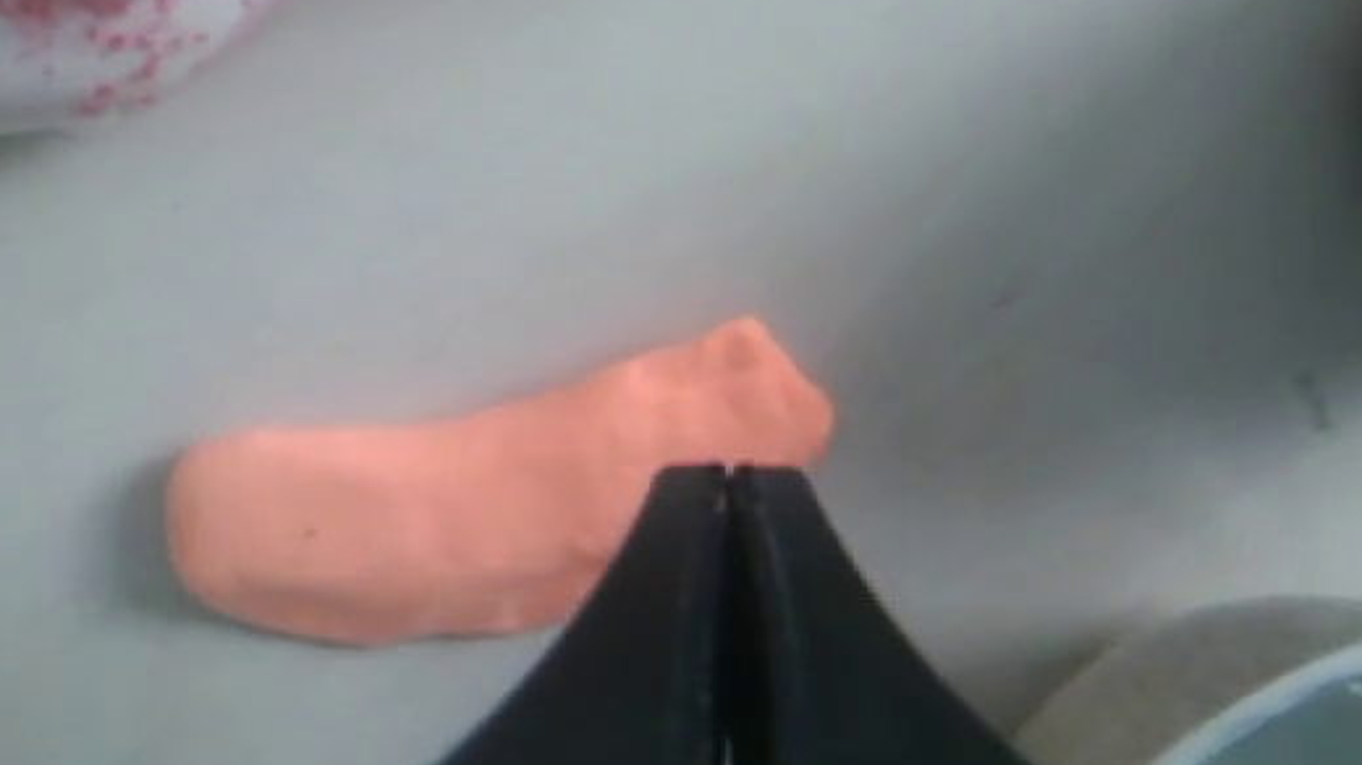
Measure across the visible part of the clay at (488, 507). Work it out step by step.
Physical span ≈ 8.5 cm
Opposite edges: (181, 577), (830, 431)
Apparent span = √((830 - 181)² + (577 - 431)²) = 665 px
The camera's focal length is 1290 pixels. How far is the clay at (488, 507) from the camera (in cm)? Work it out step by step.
Distance from the camera = focal length × physical span / apparent span = 1290 × 8.5 / 665 = 16.5 cm
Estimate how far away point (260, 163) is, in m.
0.165
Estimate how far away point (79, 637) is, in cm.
17.2
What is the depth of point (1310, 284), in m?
0.196
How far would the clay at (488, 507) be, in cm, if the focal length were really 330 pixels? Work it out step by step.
Distance from the camera = focal length × physical span / apparent span = 330 × 8.5 / 665 = 4.2 cm
